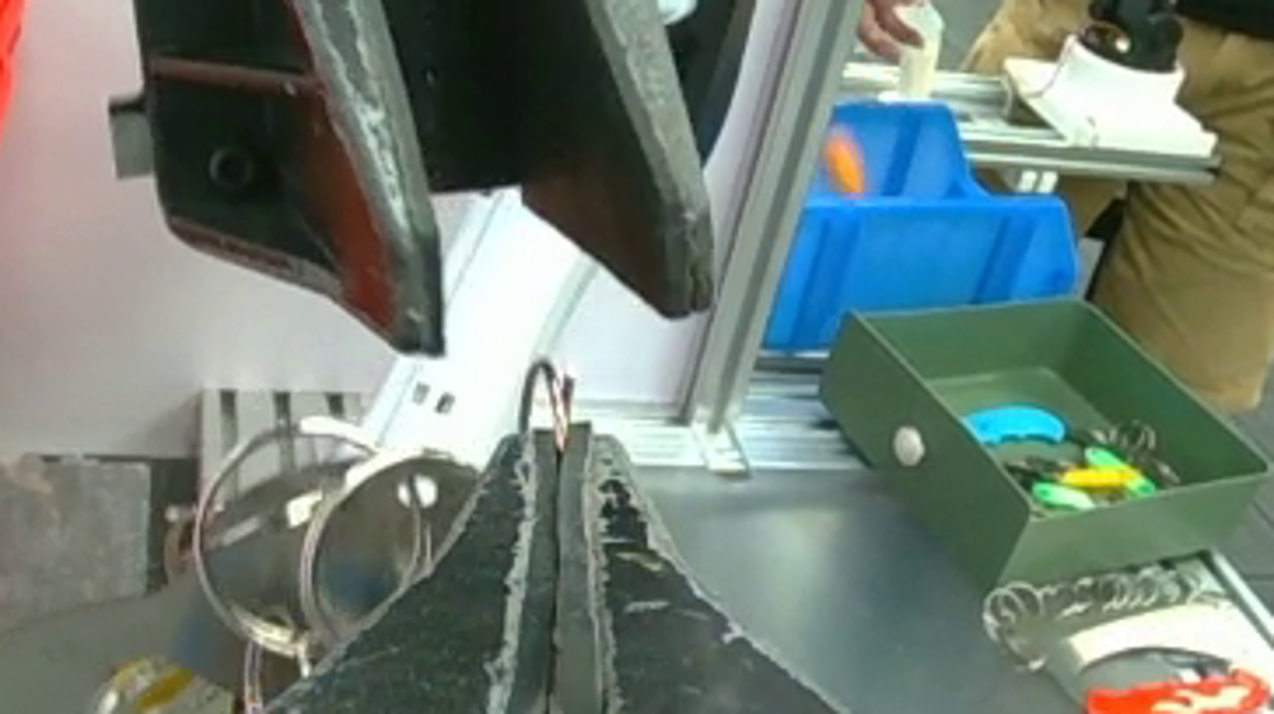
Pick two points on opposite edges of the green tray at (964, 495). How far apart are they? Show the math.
Actual span ≈ 21.5 cm
Edges: (884, 315), (1169, 558)
Apparent span = √((1169 − 884)² + (558 − 315)²) = 375 px
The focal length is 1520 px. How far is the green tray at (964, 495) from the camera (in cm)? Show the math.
Depth = focal length × actual span ÷ apparent span = 1520 × 21.5 ÷ 375 = 87.1 cm
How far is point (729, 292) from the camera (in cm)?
87.7
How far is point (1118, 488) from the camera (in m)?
0.908
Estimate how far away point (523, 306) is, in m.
0.555
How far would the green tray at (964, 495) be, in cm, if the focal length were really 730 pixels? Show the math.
Depth = focal length × actual span ÷ apparent span = 730 × 21.5 ÷ 375 = 41.9 cm
